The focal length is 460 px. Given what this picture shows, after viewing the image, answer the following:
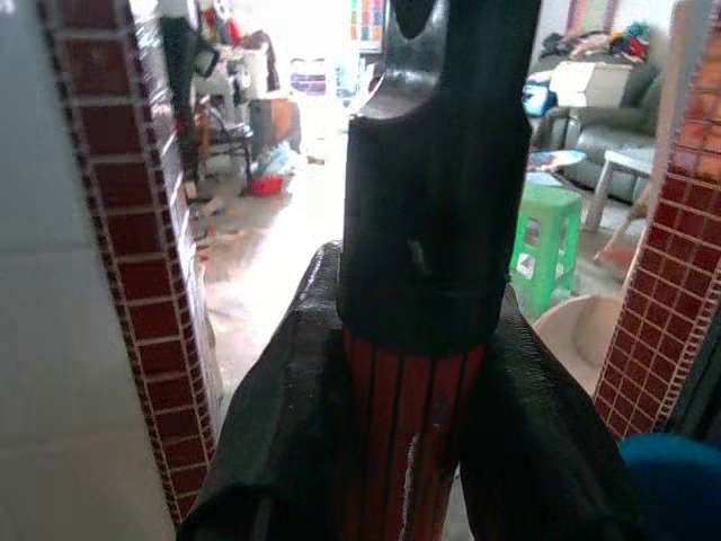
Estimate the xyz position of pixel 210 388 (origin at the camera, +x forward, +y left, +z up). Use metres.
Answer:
(0.618, 0.207, -0.163)

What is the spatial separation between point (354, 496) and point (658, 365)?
106.2 cm

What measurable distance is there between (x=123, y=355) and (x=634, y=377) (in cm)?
99.1

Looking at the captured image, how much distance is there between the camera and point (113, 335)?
50.4 centimetres

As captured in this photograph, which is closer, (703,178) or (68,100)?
(68,100)

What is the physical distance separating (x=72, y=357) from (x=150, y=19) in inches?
14.51

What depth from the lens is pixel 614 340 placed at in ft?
3.379

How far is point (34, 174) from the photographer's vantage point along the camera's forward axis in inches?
16.36

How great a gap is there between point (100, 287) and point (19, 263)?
0.242 feet

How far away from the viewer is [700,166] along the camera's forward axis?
0.823 metres

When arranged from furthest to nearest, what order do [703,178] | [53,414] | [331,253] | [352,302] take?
1. [703,178]
2. [53,414]
3. [331,253]
4. [352,302]

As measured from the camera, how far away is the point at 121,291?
0.479 metres

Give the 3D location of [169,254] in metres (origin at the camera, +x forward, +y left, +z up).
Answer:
(0.476, 0.202, 0.014)

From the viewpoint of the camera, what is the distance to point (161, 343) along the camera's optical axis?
51.6 cm

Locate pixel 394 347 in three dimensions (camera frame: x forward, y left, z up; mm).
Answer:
(60, -4, -10)

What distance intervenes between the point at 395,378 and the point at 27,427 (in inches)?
25.21

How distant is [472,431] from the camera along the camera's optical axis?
65mm

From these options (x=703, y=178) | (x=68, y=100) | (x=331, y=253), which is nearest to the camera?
(x=331, y=253)

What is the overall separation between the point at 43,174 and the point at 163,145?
107 millimetres

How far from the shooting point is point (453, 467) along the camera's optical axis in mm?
73

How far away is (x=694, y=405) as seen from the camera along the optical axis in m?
0.948

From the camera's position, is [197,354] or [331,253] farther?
[197,354]
